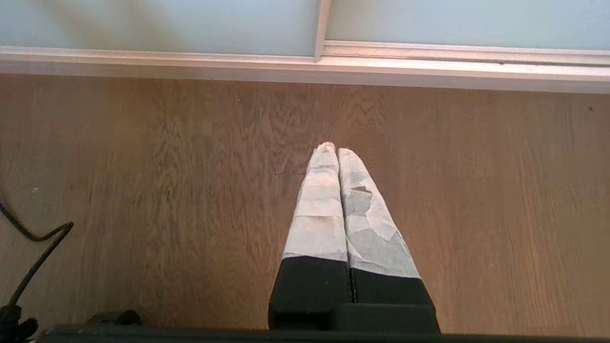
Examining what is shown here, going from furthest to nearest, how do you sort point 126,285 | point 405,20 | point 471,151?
point 471,151, point 126,285, point 405,20

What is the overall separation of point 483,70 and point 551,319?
1.972 ft

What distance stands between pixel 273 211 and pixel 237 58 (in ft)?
1.143

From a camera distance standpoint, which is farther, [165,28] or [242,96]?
[242,96]

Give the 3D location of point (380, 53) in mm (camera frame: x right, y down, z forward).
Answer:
(151, -250, 644)

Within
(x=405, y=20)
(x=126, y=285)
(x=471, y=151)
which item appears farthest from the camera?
(x=471, y=151)

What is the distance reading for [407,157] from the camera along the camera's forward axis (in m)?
0.738

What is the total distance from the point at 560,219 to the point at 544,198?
61mm

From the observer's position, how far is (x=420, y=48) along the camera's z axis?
62.7 centimetres

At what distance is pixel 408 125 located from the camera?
0.749 meters

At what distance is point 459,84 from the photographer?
0.754 m

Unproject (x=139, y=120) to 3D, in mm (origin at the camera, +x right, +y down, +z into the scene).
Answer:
(-392, -119, 709)

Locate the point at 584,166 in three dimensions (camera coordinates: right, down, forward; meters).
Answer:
(0.710, -0.014, 0.782)

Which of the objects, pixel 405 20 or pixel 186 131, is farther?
pixel 186 131

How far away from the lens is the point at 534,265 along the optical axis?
0.727 meters

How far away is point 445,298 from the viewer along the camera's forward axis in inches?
27.33

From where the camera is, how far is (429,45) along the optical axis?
2.045ft

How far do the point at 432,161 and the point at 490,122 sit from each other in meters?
0.190

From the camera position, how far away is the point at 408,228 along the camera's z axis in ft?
2.332

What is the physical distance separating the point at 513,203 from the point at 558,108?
292 mm

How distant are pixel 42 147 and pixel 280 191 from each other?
550 mm

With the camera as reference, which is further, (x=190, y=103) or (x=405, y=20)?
(x=190, y=103)

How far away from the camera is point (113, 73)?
70.3 centimetres
